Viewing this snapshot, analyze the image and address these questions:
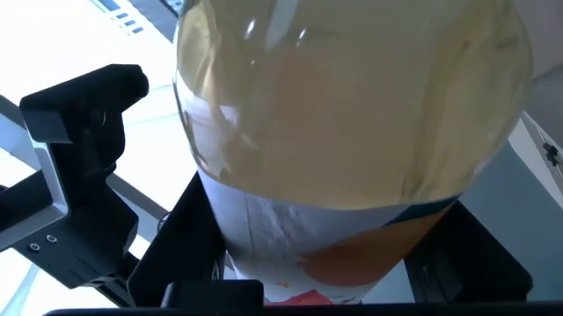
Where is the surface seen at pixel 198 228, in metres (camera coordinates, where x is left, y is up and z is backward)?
(0.024, -0.021, -0.083)

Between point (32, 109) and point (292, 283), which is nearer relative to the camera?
point (292, 283)

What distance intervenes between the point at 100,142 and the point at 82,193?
4.1 cm

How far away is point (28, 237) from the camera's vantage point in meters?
0.179

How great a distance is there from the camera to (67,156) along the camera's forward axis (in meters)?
0.156

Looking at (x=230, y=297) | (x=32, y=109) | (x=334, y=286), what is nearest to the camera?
(x=230, y=297)

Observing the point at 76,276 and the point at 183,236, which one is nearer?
the point at 183,236

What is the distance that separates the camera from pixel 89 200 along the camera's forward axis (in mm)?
184

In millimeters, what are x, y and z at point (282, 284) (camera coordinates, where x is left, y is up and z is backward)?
(-1, -41, -90)

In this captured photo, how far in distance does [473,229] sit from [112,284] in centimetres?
23.9

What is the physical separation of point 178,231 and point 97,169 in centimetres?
12.6

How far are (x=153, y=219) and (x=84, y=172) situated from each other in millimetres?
381

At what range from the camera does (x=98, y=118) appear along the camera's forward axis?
0.479 feet

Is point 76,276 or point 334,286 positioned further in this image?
point 76,276

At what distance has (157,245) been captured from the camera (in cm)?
7.6

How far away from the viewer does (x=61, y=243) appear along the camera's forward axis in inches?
7.29

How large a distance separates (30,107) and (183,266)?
11.5 cm

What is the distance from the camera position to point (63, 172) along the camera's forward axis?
0.159 m

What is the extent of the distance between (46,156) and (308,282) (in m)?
0.153

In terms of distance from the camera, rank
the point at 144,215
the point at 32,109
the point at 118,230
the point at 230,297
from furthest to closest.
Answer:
the point at 144,215, the point at 118,230, the point at 32,109, the point at 230,297

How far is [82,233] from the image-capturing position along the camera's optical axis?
184mm

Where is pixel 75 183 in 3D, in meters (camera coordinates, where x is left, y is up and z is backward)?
(0.122, -0.017, -0.169)

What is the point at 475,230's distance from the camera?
7.7 centimetres
